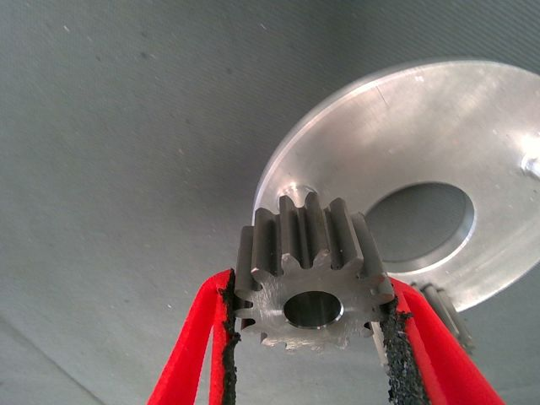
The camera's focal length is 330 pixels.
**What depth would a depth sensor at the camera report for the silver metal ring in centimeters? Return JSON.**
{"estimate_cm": 11.5}

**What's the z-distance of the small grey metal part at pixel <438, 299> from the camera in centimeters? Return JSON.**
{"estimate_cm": 15.3}

